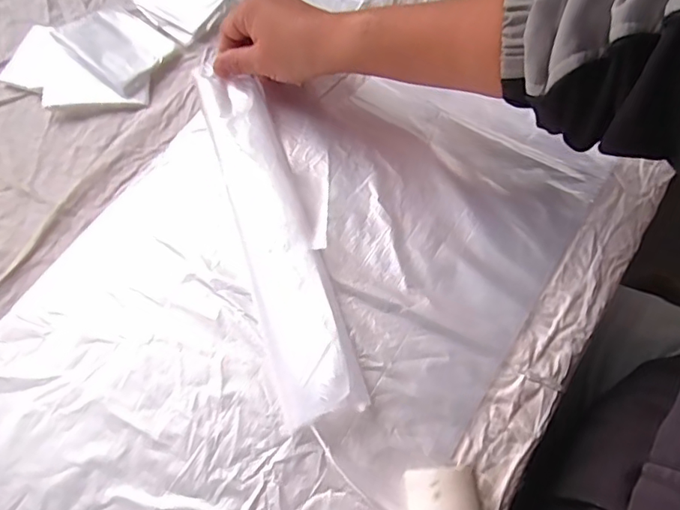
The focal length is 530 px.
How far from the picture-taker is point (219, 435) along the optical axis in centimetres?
33.4

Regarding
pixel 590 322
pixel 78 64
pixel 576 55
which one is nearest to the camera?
pixel 576 55

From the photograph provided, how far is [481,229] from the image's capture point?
1.265 feet

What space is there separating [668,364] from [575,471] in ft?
0.353

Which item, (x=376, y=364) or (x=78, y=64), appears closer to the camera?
(x=376, y=364)

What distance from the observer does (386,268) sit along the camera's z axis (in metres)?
0.376

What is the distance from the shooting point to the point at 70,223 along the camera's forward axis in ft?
1.310

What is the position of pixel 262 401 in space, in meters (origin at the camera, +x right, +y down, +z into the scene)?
(-0.049, 0.094, 0.341)

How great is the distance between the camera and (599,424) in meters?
0.352

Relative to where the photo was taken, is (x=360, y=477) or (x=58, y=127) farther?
(x=58, y=127)

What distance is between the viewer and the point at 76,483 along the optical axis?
32.4 centimetres

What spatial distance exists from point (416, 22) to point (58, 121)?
0.989 feet

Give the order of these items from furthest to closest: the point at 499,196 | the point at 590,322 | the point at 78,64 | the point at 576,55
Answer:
1. the point at 78,64
2. the point at 499,196
3. the point at 590,322
4. the point at 576,55

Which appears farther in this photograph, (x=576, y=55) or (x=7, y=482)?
(x=7, y=482)

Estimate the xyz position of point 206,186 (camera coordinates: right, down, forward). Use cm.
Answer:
(-10.1, -5.2, 40.4)

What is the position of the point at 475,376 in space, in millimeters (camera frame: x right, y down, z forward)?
(87, 78, 343)

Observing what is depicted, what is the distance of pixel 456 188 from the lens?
1.323 ft

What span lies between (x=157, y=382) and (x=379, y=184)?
0.211 metres

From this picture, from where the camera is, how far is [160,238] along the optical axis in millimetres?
391

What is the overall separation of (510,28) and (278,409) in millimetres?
268

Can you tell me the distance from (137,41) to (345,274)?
0.914ft

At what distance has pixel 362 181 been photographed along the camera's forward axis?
40.7cm

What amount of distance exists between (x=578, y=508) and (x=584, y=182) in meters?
0.224
